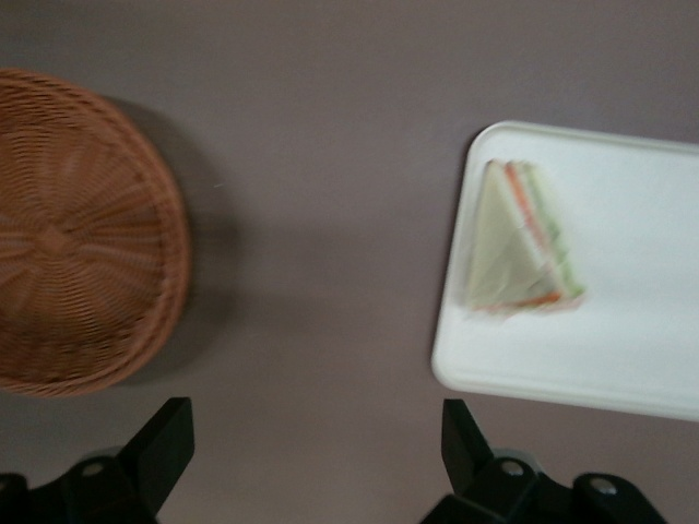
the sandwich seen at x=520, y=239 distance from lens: 0.405 meters
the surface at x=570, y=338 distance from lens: 0.426 meters
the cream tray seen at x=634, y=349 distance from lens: 0.426 meters
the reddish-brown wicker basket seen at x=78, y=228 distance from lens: 0.409 meters
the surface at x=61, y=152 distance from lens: 0.396 meters
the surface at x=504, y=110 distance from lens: 0.390 meters
